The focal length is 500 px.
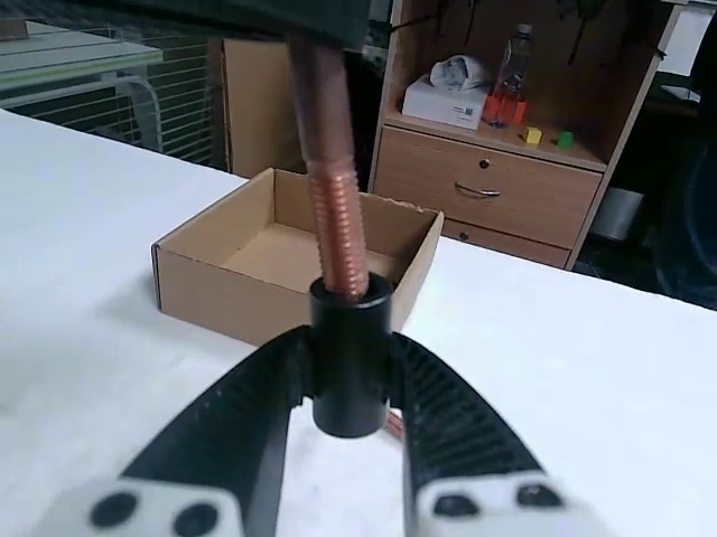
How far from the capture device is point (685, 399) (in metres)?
0.33

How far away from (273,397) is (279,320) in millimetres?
201

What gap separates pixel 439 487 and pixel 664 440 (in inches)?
11.00

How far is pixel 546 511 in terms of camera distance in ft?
0.24

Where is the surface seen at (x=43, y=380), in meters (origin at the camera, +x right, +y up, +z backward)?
(-0.175, -0.060, -0.272)

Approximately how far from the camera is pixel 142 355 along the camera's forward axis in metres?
0.30

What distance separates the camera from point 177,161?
22.04 inches

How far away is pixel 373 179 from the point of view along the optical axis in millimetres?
1279

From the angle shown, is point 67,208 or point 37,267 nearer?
point 37,267

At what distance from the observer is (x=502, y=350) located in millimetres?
350

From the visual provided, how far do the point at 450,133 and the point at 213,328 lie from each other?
0.97 metres

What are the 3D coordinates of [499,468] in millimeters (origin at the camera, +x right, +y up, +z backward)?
(22, -33, -85)

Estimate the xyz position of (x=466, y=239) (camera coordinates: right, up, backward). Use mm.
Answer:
(248, 74, -1283)

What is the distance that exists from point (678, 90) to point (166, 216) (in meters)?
1.68

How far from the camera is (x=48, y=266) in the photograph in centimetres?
36.0

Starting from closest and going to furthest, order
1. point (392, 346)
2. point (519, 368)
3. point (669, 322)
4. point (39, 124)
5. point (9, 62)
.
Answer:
point (392, 346) → point (519, 368) → point (669, 322) → point (39, 124) → point (9, 62)

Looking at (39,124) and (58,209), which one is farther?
(39,124)

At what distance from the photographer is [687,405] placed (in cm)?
32.6

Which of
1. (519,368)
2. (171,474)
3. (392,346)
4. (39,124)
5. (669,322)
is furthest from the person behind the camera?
(39,124)

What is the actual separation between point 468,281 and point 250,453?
35.2 centimetres

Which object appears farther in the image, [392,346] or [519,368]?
[519,368]

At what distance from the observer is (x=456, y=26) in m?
1.33

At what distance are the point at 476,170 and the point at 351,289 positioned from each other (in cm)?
112.5
